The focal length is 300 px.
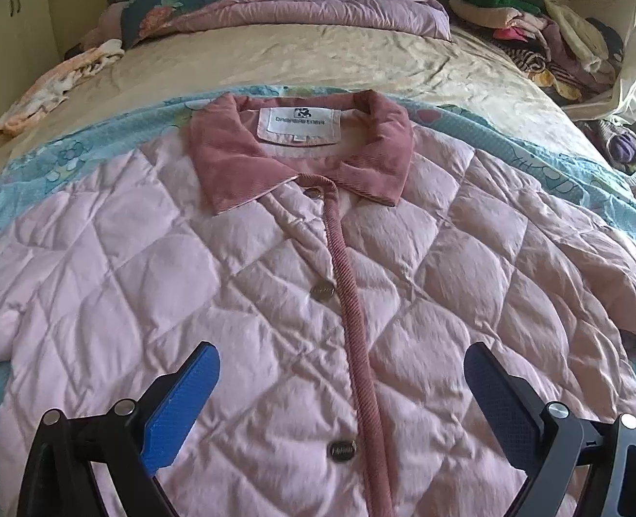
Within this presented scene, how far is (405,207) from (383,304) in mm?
94

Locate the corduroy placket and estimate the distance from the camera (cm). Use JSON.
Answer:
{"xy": [365, 359], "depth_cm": 16.4}

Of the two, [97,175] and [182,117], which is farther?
[182,117]

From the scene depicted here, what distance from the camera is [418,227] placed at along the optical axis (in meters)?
0.225

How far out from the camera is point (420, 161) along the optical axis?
27.5 cm

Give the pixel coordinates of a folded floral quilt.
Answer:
(252, 8)

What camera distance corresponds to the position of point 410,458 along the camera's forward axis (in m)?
0.127

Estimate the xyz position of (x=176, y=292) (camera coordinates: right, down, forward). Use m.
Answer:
(-0.096, 0.023, 0.187)

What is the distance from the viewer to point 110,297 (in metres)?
0.179

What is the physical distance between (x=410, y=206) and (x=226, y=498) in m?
0.246

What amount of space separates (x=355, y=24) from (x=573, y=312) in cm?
100.9

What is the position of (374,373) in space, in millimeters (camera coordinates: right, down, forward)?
(32, 65, 160)

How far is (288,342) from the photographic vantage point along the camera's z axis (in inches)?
6.76

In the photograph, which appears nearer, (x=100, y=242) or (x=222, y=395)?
(x=222, y=395)

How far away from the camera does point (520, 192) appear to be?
0.251 m

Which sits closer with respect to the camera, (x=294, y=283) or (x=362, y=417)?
(x=362, y=417)

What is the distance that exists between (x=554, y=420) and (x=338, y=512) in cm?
12.0

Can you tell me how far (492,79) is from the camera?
0.577 metres

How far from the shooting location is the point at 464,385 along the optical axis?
151 mm

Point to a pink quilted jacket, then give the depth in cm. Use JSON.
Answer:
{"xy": [261, 266], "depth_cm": 20.4}

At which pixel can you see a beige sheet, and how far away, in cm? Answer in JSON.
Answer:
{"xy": [291, 57], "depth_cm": 52.8}
